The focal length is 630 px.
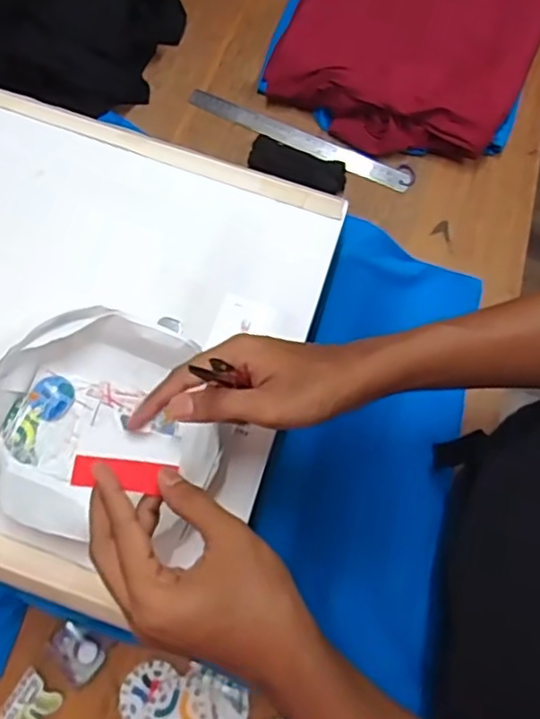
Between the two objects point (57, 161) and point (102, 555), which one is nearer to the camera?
point (102, 555)

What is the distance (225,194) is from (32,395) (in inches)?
9.77

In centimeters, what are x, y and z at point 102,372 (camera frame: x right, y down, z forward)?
(-14.3, 0.1, 57.4)

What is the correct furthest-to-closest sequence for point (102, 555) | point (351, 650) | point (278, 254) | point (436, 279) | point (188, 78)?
point (188, 78), point (436, 279), point (351, 650), point (278, 254), point (102, 555)

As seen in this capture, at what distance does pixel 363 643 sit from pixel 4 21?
805mm

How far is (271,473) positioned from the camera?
2.292 ft

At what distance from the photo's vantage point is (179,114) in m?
0.824

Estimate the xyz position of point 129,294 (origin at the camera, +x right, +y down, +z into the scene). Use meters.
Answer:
(-0.129, -0.068, 0.592)

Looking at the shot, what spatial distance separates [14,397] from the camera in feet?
1.829

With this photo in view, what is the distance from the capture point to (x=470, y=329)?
0.445 meters

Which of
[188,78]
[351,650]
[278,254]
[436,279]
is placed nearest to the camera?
[278,254]

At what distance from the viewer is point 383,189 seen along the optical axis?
2.617ft

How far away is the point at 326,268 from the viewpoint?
0.604 metres

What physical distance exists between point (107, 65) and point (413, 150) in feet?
1.381

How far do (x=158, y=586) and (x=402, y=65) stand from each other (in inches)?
28.07

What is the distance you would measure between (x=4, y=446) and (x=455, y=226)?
56.8 centimetres

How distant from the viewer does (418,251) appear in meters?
0.789

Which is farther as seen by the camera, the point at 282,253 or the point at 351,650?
the point at 351,650

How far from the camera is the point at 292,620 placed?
403 mm

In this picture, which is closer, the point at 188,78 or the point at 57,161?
the point at 57,161

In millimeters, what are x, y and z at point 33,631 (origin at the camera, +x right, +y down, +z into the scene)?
(-219, 234, 691)

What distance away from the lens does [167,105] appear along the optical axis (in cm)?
82.6

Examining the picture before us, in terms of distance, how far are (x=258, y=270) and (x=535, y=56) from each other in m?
0.579
